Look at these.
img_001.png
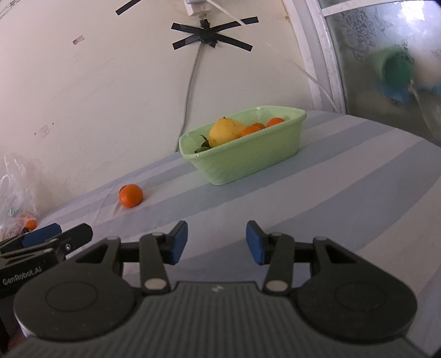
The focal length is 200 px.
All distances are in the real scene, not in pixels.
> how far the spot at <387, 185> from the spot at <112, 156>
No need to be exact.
554 mm
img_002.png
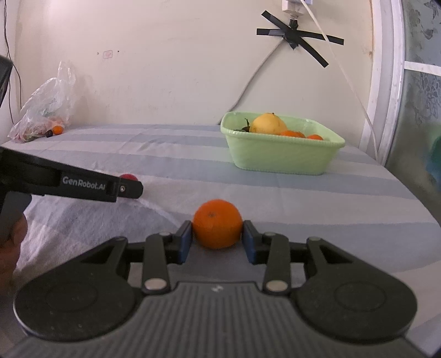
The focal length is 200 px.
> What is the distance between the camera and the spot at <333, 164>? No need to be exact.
293 mm
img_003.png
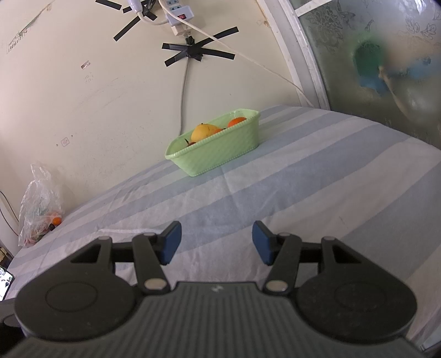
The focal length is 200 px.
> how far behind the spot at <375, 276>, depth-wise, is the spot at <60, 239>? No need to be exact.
332 mm
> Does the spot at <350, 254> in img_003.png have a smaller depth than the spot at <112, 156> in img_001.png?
yes
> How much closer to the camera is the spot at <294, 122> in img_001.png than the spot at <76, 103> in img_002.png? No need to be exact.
288 mm
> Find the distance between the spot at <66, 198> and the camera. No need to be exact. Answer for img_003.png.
609 mm
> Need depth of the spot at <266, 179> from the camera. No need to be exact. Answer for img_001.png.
235 mm
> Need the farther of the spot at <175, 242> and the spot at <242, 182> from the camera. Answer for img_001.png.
the spot at <242, 182>
